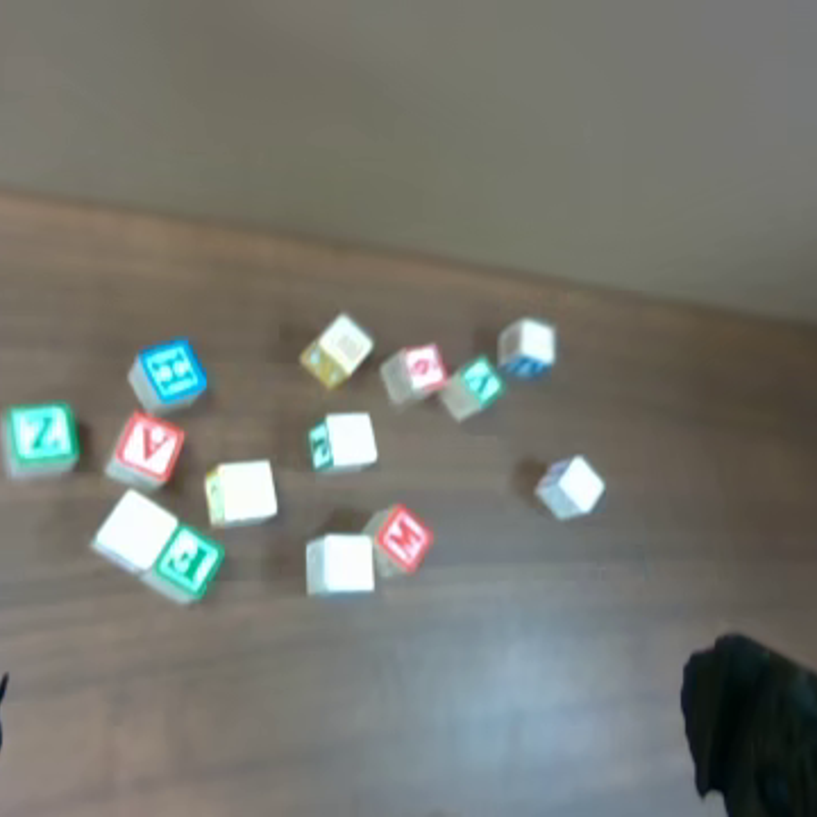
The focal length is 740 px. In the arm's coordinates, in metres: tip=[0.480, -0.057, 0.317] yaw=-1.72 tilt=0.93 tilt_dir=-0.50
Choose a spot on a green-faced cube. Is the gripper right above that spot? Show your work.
Green-faced cube: at (41, 439)
Spot straight below the gripper: (70, 700)
Error right in the picture ≈ -0.036 m
Error up in the picture ≈ 0.124 m
Picture right, in the arm's axes = (cos(yaw), sin(yaw)) = (cos(-1.72), sin(-1.72)) = (-0.149, -0.989)
Picture up, in the arm's axes = (-sin(yaw), cos(yaw)) = (0.989, -0.149)
Move = error right · picture right + error up · picture up = -0.036 · (-0.149, -0.989) + 0.124 · (0.989, -0.149) = (0.128, 0.017) m
New position = tip + move = (0.480, -0.057) + (0.128, 0.017) = (0.608, -0.040) m
Distance to move = √(0.128² + 0.017²) = 0.129 m
Lined up (within 0.02 m)? 0.129 ≥ 0.02, so no
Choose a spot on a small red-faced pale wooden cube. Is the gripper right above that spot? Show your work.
Small red-faced pale wooden cube: at (400, 532)
Spot straight below the gripper: (70, 700)
Error right in the picture ≈ 0.172 m
Error up in the picture ≈ 0.100 m
Picture right, in the arm's axes = (cos(yaw), sin(yaw)) = (cos(-1.72), sin(-1.72)) = (-0.149, -0.989)
Picture up, in the arm's axes = (-sin(yaw), cos(yaw)) = (0.989, -0.149)
Move = error right · picture right + error up · picture up = 0.172 · (-0.149, -0.989) + 0.100 · (0.989, -0.149) = (0.073, -0.185) m
New position = tip + move = (0.480, -0.057) + (0.073, -0.185) = (0.553, -0.242) m
Distance to move = √(0.073² + (-0.185)²) = 0.199 m
Lined up (within 0.02 m)? 0.199 ≥ 0.02, so no
